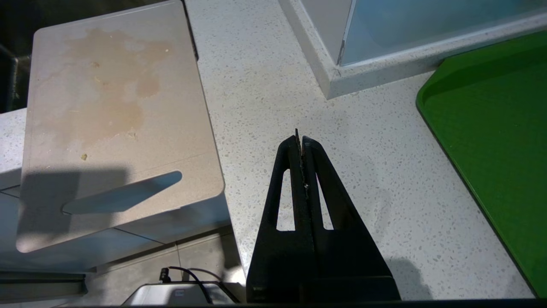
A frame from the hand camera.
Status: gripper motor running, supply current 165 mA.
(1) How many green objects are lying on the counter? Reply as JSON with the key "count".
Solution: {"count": 1}
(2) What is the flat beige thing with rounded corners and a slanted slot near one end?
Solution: A cutting board
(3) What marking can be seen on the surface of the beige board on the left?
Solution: It has irregular brownish, wet-looking stains across its upper part.
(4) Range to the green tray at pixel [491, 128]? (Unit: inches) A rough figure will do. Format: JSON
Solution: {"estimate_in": 15}
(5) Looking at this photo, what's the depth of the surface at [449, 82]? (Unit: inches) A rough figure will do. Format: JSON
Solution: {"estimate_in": 16}
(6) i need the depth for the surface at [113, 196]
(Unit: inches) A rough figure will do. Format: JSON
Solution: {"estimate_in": 13}
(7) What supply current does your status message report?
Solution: The status message reports a supply current of 165 mA.
